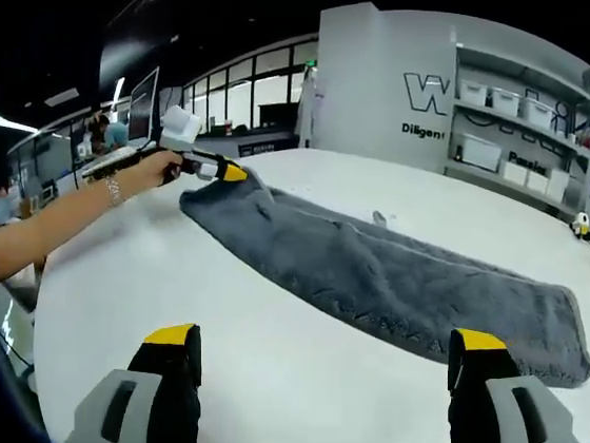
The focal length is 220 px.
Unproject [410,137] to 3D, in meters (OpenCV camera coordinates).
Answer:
(1.288, -0.978, 2.171)

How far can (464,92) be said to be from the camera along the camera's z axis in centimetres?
128.8

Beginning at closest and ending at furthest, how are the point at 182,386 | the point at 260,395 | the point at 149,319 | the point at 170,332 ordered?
the point at 182,386
the point at 170,332
the point at 260,395
the point at 149,319

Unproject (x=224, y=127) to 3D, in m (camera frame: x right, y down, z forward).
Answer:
(-0.834, -1.091, 2.342)

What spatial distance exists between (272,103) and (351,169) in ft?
11.206

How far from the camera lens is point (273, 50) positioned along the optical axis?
3357mm

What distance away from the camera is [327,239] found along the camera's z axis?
284 millimetres

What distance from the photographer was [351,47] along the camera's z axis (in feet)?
6.861

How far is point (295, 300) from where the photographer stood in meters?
0.209

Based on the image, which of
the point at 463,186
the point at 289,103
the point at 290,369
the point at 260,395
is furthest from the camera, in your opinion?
the point at 289,103

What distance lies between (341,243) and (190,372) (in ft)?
0.757

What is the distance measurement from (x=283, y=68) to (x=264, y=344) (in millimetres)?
4363

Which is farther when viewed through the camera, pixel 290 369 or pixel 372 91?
pixel 372 91

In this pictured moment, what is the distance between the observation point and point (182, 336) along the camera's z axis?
83mm

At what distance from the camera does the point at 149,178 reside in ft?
1.082

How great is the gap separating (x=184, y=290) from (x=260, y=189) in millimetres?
266

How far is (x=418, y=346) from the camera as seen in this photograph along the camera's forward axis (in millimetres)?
141

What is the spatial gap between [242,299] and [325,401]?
0.127 meters

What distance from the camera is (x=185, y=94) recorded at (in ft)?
17.886

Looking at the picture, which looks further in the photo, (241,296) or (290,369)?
(241,296)

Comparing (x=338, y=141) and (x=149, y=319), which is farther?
(x=338, y=141)

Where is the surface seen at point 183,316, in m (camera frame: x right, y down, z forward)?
(-0.110, 0.090, 0.183)

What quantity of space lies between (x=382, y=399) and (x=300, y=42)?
4.350 meters
